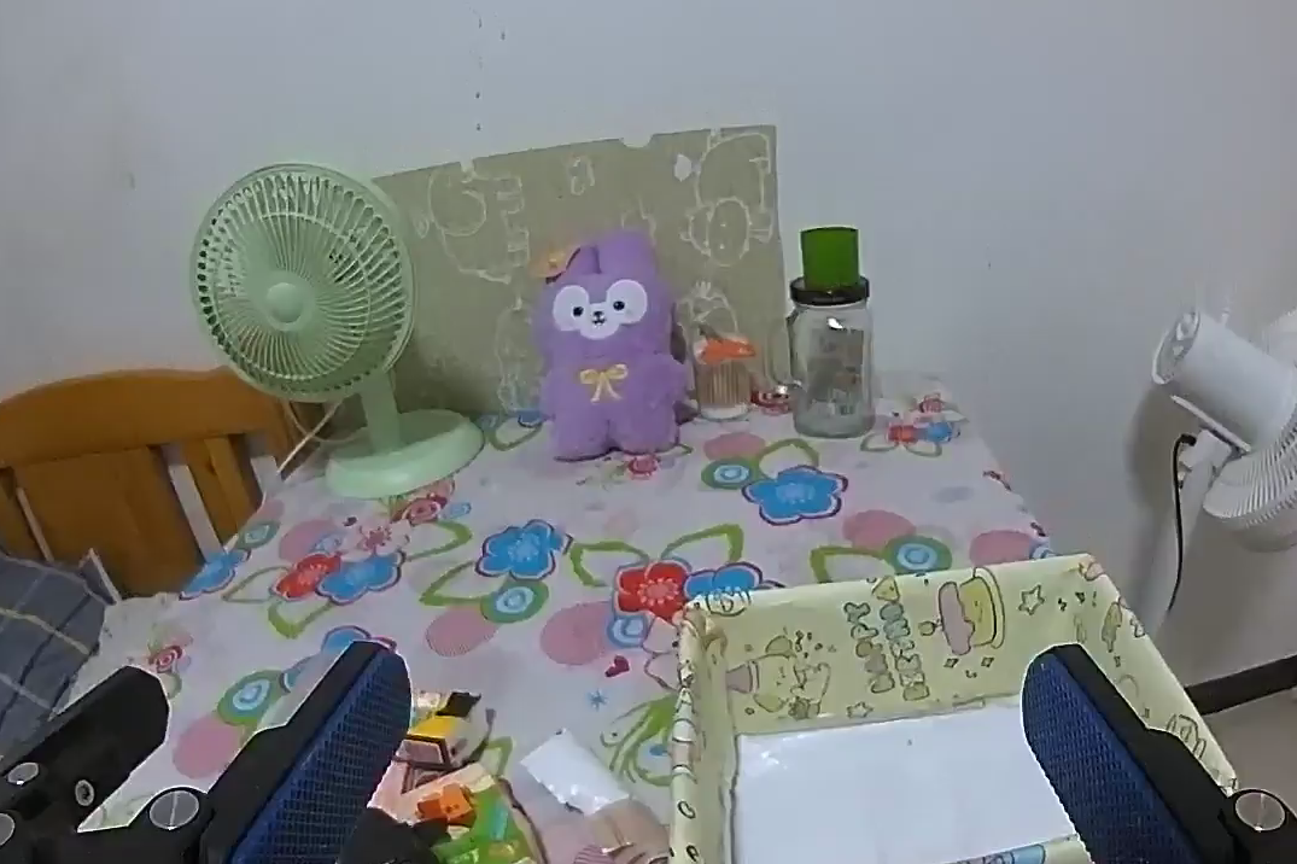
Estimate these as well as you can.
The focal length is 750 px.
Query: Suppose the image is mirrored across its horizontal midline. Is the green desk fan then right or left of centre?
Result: left
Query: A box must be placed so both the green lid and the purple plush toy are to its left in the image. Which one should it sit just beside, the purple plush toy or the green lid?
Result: the green lid
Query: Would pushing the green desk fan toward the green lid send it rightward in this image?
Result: yes
